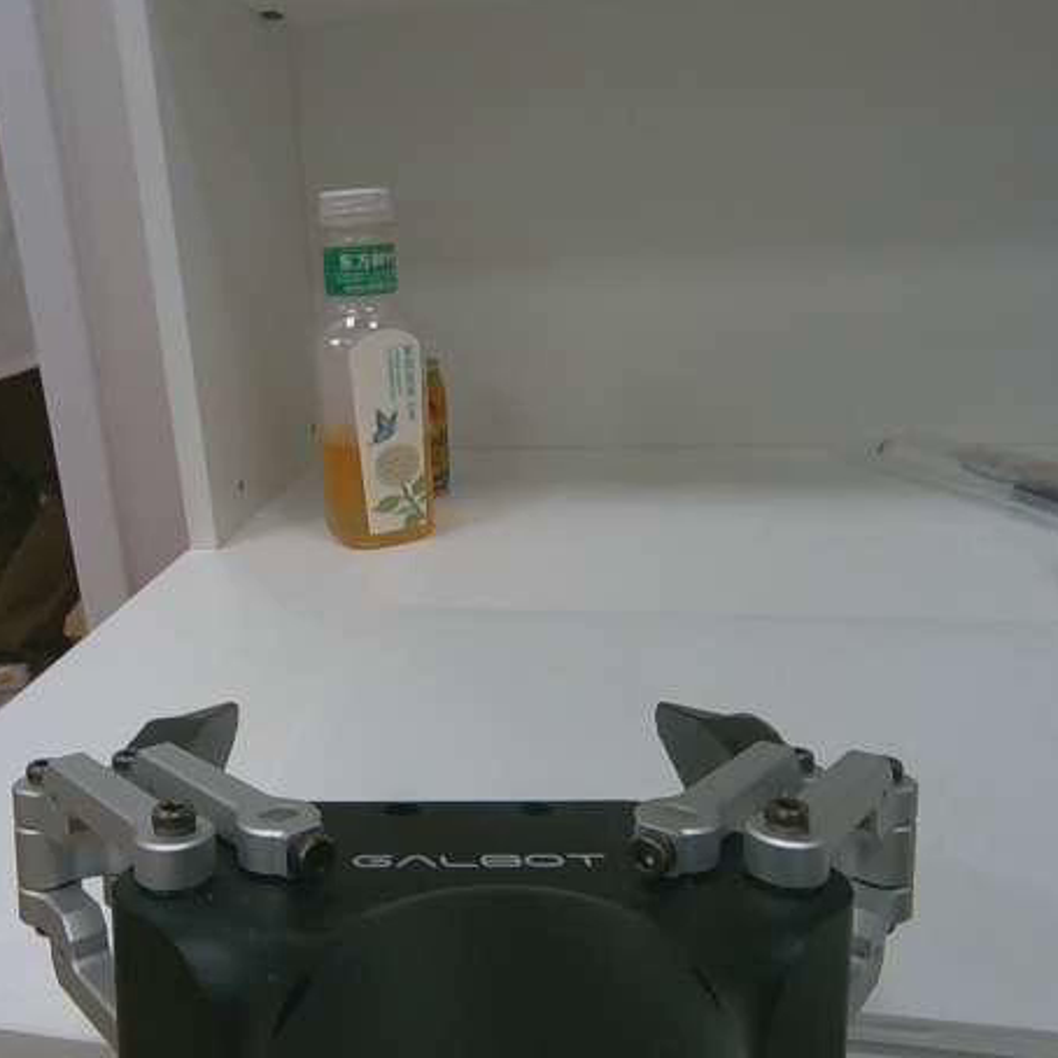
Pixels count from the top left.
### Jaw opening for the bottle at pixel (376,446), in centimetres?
5.9 centimetres.

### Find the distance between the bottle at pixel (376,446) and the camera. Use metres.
0.527 metres.

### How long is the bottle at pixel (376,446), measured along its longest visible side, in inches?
8.0 inches.

